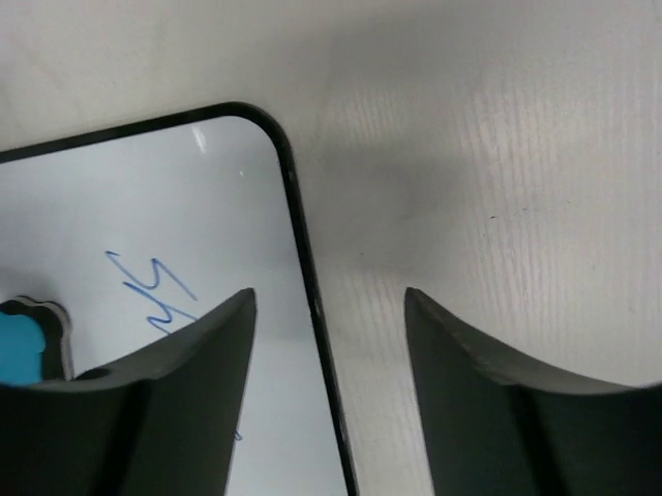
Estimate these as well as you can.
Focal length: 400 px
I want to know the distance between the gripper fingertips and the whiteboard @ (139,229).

0.109 metres.

